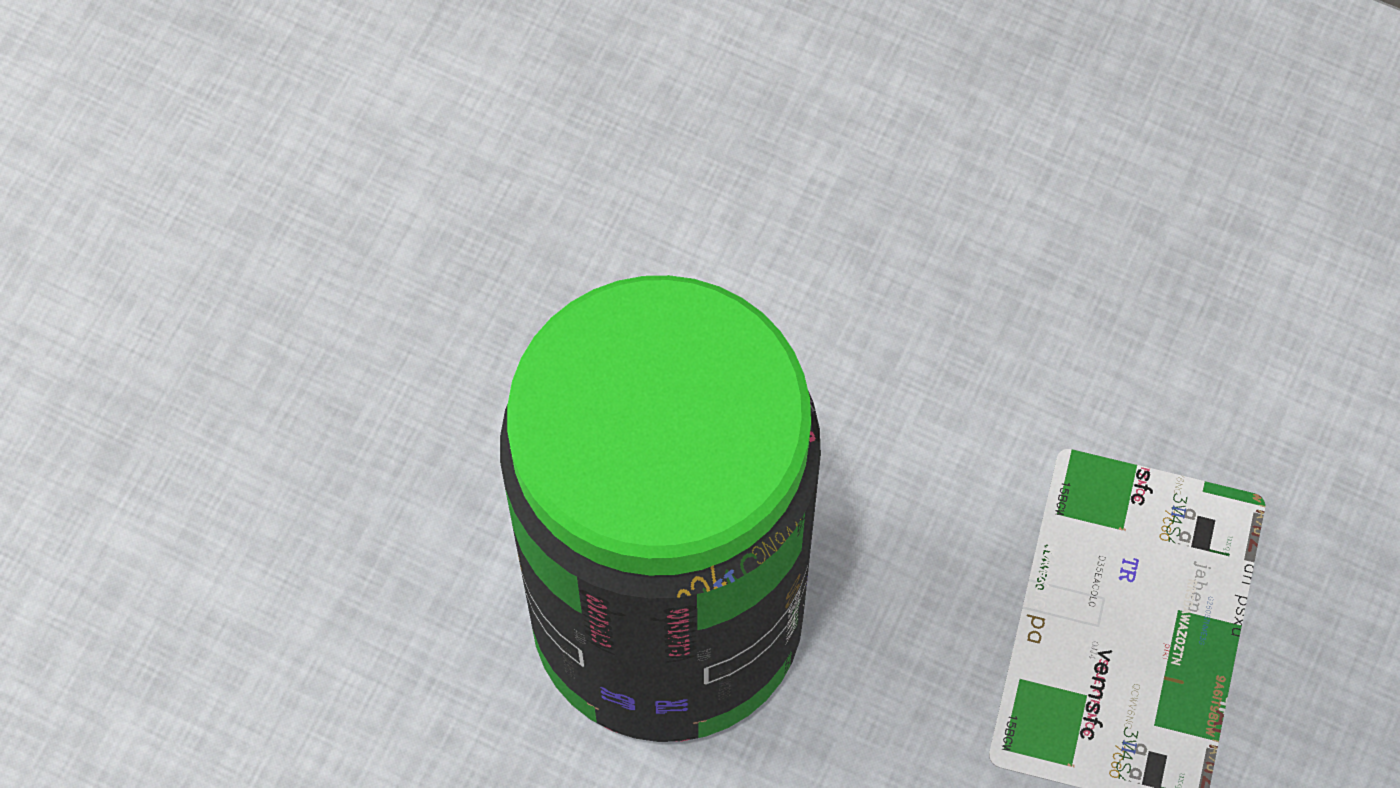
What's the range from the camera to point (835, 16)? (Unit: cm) roughly 77.3 centimeters
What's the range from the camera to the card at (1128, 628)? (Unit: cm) roughly 70.8 centimeters
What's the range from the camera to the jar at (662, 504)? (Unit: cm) roughly 57.1 centimeters
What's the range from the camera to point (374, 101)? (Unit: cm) roughly 76.4 centimeters
